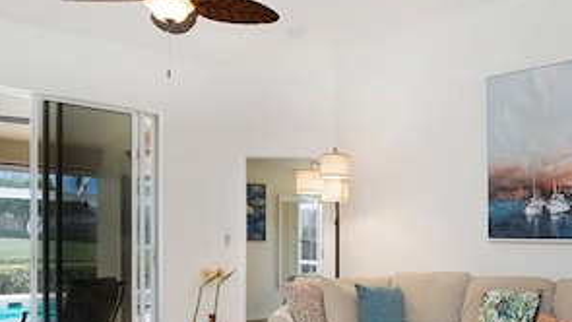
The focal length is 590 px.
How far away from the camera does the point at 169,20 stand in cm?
325

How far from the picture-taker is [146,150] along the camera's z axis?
20.2 ft

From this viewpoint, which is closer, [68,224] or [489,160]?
[489,160]

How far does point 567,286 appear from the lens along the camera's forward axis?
3.79 metres

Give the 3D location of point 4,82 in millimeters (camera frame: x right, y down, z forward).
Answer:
(-2215, -597, 5453)

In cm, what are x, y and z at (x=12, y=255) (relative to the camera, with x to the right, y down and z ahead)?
(-422, 155, 1026)

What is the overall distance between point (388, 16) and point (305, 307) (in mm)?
2653

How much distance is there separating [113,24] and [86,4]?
395 millimetres

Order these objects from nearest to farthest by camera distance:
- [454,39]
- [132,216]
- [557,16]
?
[557,16] < [454,39] < [132,216]

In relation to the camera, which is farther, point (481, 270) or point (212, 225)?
point (212, 225)

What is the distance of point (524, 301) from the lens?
3812mm

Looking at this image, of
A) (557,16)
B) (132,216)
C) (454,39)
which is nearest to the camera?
(557,16)

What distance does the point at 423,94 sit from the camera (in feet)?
17.6

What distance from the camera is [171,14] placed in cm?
321

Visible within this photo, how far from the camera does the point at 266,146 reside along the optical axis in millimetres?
6368

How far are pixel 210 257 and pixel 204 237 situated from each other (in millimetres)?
206

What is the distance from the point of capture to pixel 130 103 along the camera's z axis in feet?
19.9

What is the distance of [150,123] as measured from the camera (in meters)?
6.22

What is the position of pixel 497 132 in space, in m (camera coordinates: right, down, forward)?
(1.73, -0.24, 4.66)

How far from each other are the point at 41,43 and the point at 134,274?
7.11 ft

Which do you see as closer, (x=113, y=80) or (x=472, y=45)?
(x=472, y=45)

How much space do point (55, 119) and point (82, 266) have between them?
4.35 ft

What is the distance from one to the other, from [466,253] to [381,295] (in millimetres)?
893
